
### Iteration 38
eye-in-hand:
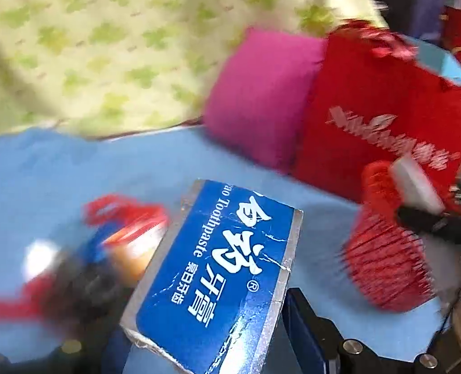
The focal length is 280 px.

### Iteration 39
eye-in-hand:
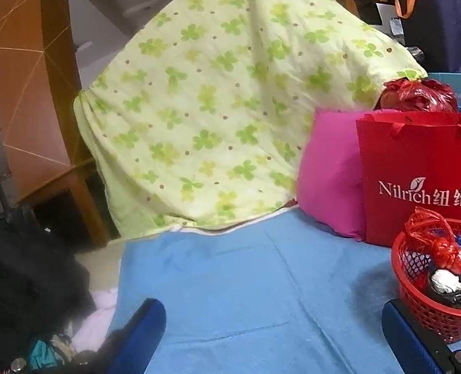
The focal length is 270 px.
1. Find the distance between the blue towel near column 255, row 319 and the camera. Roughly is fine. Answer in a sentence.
It's about 20 in away.
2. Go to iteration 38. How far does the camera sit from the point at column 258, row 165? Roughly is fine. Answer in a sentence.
The depth is 26 in.
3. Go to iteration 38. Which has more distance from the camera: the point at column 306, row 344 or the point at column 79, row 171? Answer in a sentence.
The point at column 79, row 171 is the more distant one.
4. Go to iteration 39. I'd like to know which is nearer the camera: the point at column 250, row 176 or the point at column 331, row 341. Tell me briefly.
The point at column 331, row 341.
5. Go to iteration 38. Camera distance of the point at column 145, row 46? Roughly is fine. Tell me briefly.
Roughly 36 in.
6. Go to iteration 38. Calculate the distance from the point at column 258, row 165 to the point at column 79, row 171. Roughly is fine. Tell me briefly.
Roughly 17 in in a straight line.
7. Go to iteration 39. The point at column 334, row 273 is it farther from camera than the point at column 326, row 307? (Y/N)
Y.
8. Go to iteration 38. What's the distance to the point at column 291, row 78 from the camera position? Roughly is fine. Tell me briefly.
Close to 23 in.
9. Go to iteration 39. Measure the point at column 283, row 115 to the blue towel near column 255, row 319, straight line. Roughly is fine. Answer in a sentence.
I get 32 in.
